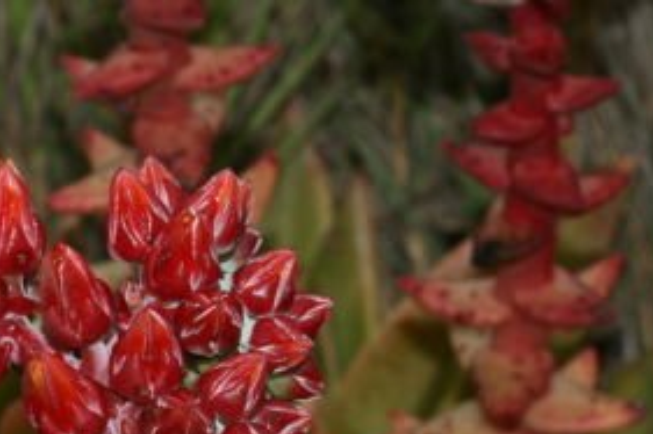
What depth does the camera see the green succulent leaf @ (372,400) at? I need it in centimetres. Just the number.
51.4
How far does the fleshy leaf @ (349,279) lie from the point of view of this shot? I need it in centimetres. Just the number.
52.9
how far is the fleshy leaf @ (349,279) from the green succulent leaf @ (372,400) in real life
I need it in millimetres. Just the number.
26
